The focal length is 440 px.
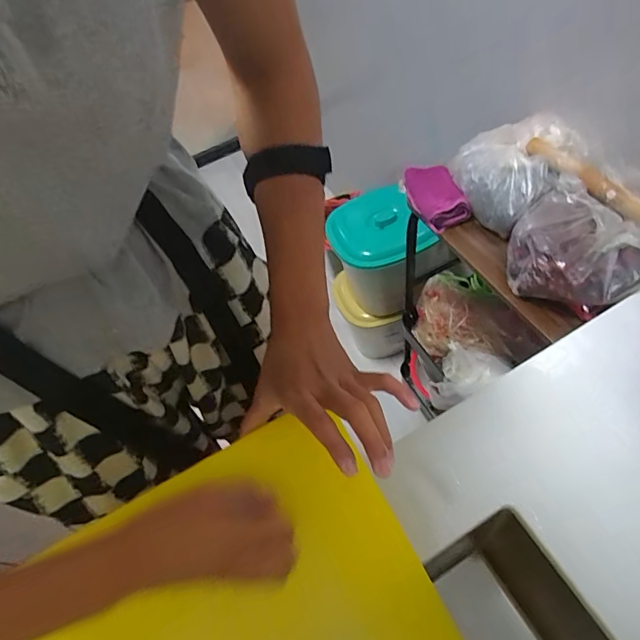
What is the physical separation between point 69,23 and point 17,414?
1.075ft

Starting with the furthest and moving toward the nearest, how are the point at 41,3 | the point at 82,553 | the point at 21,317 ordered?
the point at 21,317
the point at 82,553
the point at 41,3

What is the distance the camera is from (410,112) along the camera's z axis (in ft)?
3.694

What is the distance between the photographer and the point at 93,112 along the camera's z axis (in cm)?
22.9

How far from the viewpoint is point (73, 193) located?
0.257m

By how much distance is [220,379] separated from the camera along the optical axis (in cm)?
53.5

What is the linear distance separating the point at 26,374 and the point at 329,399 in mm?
244

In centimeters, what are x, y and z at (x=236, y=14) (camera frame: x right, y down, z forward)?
(-5.8, -22.4, 37.3)

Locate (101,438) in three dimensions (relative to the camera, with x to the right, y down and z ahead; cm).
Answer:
(-21.2, 12.2, 45.5)

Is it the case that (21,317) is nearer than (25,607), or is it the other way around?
(25,607)

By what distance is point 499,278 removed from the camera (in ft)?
2.095

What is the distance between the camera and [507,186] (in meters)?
0.644

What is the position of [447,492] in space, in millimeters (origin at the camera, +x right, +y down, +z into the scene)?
(134, 181, 428)

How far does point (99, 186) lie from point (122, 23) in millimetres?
83

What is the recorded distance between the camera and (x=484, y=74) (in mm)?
944

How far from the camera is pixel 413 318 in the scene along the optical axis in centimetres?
101.7

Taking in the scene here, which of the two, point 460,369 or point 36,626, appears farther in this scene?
point 460,369

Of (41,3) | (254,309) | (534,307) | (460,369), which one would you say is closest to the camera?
(41,3)

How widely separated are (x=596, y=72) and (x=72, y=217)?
0.811 metres

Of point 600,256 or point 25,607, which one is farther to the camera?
point 600,256

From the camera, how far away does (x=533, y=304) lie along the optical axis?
0.591m

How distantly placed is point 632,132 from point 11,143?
758 mm

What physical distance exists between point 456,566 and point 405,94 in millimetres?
1044
